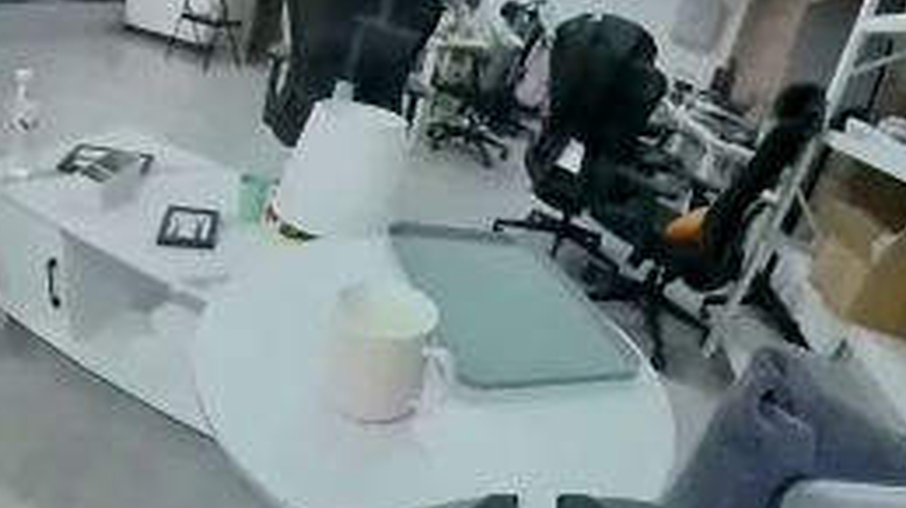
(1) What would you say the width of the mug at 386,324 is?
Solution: 3.5 in wide.
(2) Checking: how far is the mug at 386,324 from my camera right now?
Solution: I'd estimate 15.4 in.
